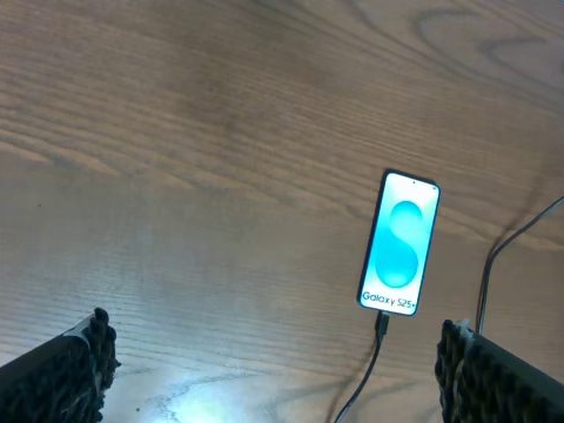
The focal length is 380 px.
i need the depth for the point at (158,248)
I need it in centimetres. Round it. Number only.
38
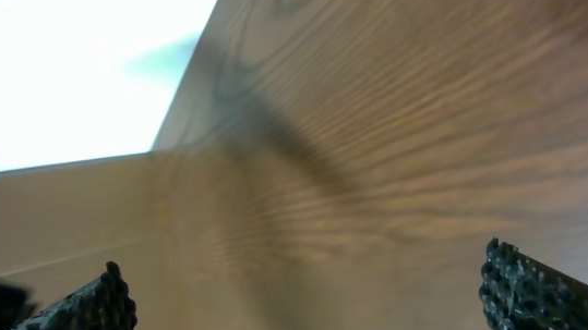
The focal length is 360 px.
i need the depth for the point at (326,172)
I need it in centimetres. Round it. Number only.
32
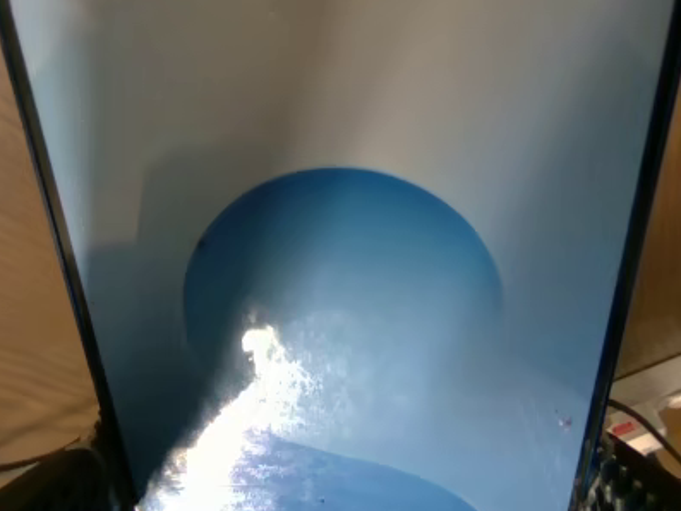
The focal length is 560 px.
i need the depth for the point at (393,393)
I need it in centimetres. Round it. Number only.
8
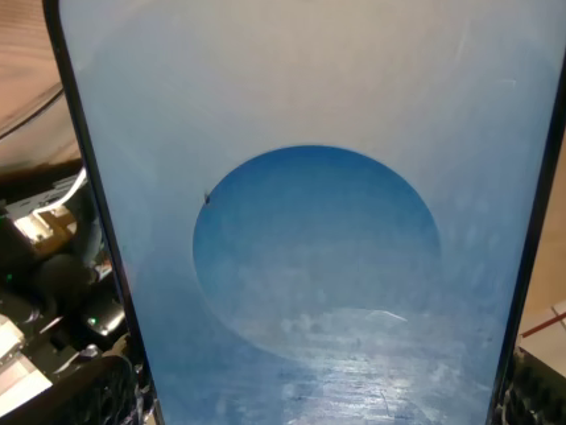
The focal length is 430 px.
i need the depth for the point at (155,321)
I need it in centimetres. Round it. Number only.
9
